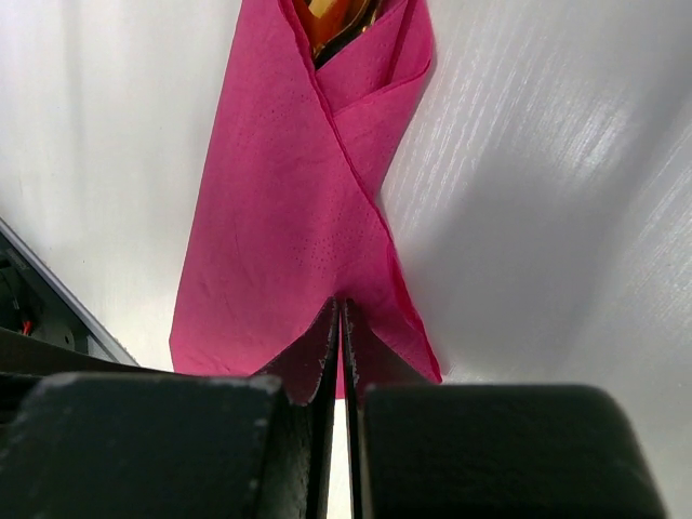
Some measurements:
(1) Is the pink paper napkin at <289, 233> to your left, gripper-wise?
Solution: yes
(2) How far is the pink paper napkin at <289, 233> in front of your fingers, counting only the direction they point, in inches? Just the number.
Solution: 0.7
